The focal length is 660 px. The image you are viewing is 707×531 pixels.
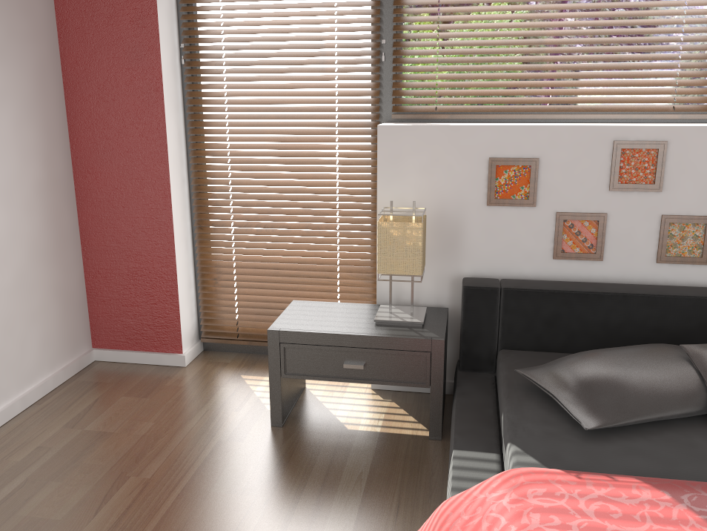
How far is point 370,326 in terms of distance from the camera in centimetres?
264

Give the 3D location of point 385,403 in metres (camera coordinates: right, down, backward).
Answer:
(0.14, 0.61, -2.91)

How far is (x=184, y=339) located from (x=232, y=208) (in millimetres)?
709

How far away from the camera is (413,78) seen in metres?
2.96

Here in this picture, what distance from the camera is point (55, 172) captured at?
305cm

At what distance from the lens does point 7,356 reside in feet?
9.08

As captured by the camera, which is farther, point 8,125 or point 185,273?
point 185,273

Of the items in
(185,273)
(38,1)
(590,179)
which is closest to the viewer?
(590,179)

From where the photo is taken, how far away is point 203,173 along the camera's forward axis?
10.7 feet

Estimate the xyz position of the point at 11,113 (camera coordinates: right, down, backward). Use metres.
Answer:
(-1.43, -0.63, -2.74)

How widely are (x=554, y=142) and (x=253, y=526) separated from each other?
1842 millimetres

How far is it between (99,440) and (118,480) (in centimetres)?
33

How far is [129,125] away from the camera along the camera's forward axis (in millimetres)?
3070

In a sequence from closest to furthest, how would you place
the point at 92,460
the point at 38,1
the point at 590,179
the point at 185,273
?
the point at 92,460
the point at 590,179
the point at 38,1
the point at 185,273

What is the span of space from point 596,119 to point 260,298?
181cm

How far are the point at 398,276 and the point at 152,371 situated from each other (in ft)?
4.38

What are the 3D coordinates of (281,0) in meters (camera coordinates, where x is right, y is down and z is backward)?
(-0.33, -1.20, -2.97)

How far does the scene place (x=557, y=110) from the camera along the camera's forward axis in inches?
114

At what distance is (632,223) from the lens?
2695 millimetres

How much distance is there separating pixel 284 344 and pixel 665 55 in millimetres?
1996

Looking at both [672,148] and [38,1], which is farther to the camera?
[38,1]

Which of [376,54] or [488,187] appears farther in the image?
[376,54]

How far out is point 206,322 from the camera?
345cm
